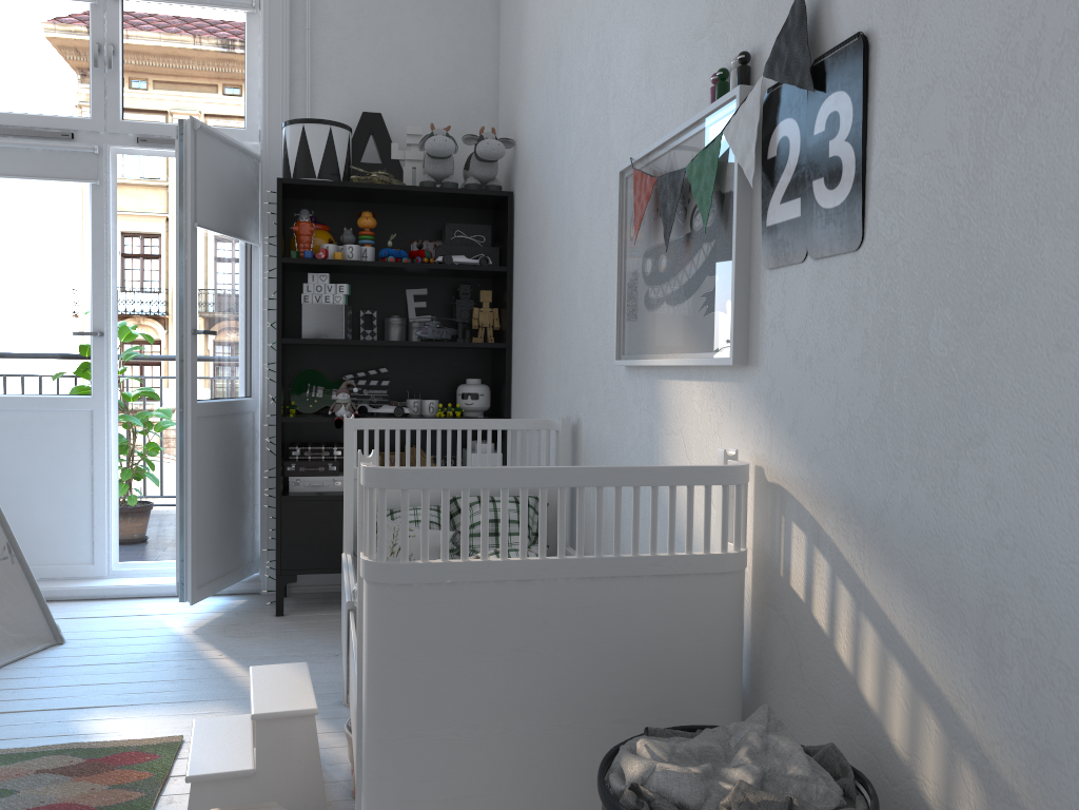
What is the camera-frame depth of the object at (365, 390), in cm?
390.2
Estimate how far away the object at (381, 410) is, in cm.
377.4
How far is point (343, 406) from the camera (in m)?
3.569
